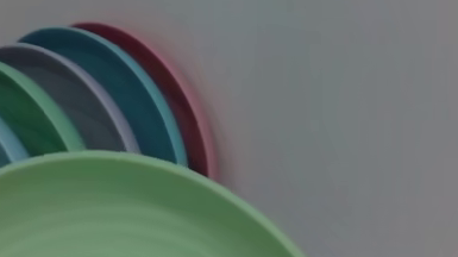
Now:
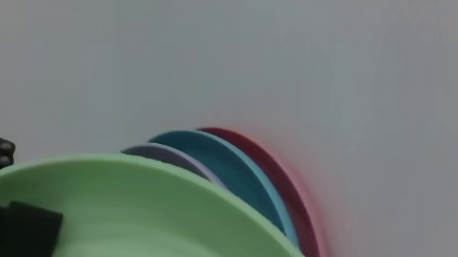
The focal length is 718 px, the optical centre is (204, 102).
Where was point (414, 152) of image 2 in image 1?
[300, 44]
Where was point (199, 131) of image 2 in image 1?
[74, 28]
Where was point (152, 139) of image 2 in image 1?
[23, 39]
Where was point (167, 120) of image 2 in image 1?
[41, 18]
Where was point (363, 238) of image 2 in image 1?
[250, 134]
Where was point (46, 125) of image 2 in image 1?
out of view
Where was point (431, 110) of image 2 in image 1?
out of view
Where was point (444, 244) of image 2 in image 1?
[329, 136]
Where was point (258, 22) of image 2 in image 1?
out of view
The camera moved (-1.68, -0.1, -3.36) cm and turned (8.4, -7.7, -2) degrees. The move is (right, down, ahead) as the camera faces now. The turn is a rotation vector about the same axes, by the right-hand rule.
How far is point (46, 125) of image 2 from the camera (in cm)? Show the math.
In image 1: out of view, so can't triangulate
Depth ≈ 68.7 cm
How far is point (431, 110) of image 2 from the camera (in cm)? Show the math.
In image 1: out of view, so can't triangulate
Depth ≈ 43.9 cm
